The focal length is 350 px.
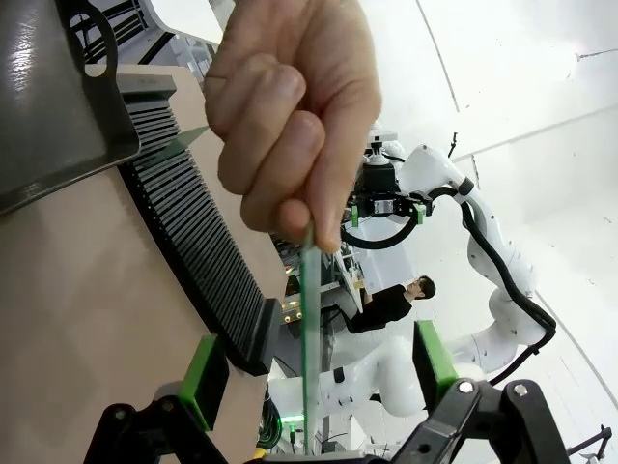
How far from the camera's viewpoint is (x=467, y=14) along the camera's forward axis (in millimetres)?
3124

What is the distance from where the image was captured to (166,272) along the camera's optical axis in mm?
432

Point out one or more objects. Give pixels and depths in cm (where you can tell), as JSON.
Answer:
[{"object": "rack", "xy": [193, 233], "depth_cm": 49.4}, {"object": "board", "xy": [306, 339]}]

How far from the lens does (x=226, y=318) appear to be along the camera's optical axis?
50.3 centimetres

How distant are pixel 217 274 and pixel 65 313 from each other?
0.919ft

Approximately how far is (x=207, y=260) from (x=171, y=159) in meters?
0.164

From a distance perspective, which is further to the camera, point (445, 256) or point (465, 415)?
point (445, 256)

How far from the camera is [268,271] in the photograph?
79.9cm

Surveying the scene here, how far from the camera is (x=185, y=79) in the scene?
0.670 m

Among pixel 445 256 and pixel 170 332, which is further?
pixel 445 256

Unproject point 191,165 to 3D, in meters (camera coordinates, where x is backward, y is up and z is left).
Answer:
(-0.553, 0.119, 0.196)

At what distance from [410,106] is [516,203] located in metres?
1.968

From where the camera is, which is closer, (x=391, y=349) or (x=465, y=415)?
(x=465, y=415)

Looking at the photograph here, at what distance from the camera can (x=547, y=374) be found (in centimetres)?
245.5

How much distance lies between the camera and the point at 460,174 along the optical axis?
2.182 ft

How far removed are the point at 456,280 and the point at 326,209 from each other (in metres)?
4.218

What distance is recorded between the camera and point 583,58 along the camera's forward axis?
120.31 inches

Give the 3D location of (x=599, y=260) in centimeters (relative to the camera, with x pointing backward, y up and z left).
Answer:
(-305.0, -26.6, -335.7)
